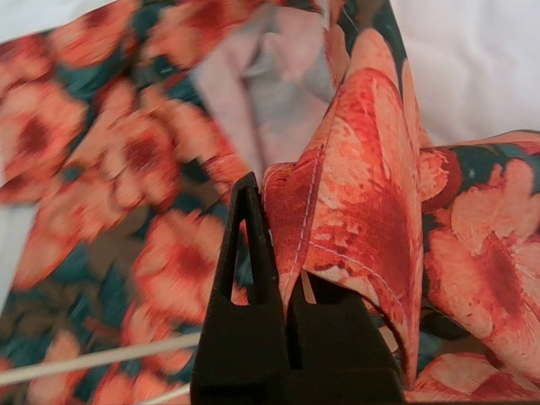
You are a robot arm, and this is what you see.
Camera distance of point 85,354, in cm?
It's 32.2 centimetres away.
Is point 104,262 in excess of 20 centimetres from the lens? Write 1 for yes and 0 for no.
1
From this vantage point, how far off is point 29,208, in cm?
About 35.4 centimetres.
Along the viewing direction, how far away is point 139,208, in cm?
Its depth is about 33.5 centimetres.
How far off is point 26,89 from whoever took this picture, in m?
Somewhere near 0.373 metres.
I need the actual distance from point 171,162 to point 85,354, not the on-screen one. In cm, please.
I'd say 18.5 centimetres.
